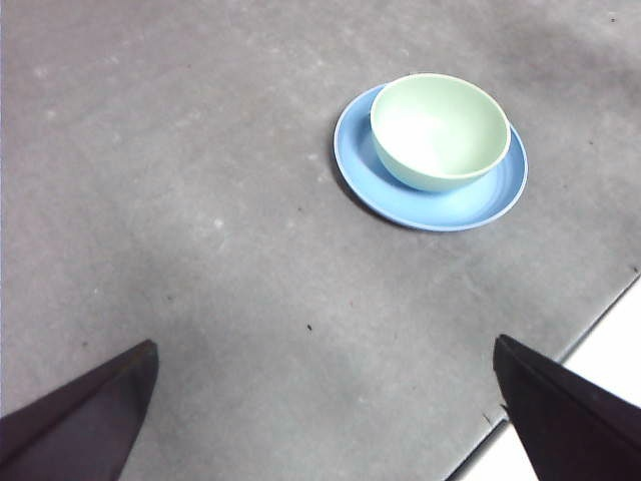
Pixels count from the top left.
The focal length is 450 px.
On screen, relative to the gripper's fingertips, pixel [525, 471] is lower.
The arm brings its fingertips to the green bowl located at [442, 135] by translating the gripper 13cm to the right, 0cm up and 41cm forward.
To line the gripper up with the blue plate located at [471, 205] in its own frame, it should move 14cm to the right and 6cm down.
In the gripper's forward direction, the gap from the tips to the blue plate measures 34cm.
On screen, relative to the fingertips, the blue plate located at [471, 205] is higher.
